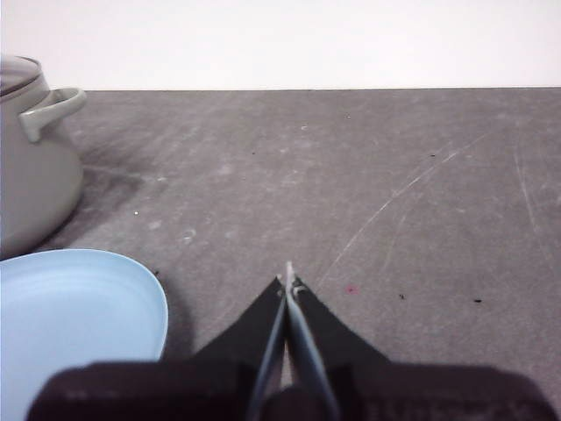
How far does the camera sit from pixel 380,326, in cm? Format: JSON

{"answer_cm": 27}

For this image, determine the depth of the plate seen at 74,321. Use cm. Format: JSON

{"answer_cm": 28}

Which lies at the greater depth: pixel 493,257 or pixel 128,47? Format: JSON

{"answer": "pixel 128,47"}

